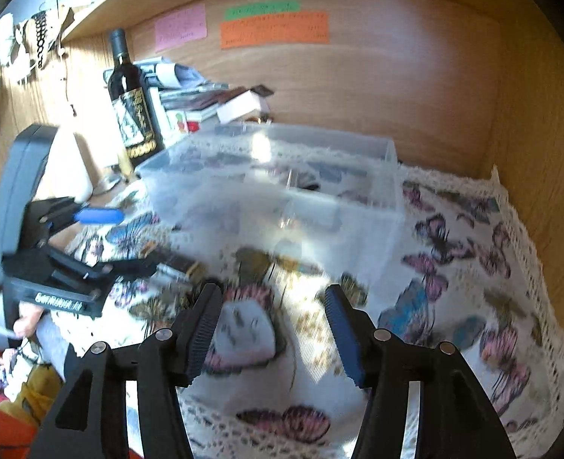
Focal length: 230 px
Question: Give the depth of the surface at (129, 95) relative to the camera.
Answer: 26.3cm

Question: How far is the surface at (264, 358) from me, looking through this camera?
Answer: 13.5cm

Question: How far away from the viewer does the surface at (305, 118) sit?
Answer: 39.8cm

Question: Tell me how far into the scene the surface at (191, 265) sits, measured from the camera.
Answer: 19.8cm

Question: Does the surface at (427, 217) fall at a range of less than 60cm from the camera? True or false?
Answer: true

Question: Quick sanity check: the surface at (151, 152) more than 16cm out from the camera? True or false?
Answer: true

